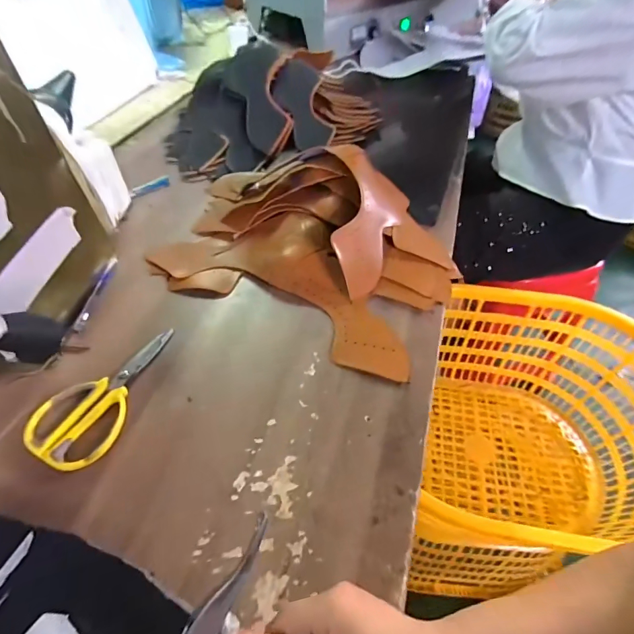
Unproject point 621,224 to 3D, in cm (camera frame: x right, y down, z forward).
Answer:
(67.7, -20.6, 84.9)

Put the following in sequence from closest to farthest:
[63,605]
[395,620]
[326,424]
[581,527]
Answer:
1. [395,620]
2. [63,605]
3. [326,424]
4. [581,527]

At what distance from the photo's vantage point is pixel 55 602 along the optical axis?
0.989 ft

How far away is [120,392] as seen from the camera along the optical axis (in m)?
0.431

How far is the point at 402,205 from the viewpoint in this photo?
2.049ft

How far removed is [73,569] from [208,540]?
10.8cm

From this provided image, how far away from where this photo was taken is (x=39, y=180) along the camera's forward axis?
44.4 centimetres

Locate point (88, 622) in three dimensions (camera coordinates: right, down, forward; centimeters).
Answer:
(-17.4, 23.4, 29.2)

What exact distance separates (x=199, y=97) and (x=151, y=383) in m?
0.632

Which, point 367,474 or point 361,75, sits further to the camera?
point 361,75

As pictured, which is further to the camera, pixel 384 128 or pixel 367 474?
pixel 384 128

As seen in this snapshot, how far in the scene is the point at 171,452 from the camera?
1.292ft

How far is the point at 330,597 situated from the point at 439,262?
1.441ft

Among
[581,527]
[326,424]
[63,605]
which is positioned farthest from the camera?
[581,527]

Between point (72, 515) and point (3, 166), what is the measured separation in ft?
1.168

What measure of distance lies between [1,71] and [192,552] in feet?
1.651

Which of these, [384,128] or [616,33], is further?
[384,128]

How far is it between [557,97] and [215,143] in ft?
2.250

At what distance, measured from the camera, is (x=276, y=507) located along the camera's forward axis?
35.9 centimetres

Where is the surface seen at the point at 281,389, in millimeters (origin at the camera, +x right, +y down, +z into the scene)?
(-41, 83, 438)

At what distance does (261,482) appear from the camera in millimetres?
374

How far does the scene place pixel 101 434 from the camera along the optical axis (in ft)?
1.323

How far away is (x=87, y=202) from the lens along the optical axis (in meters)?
0.529
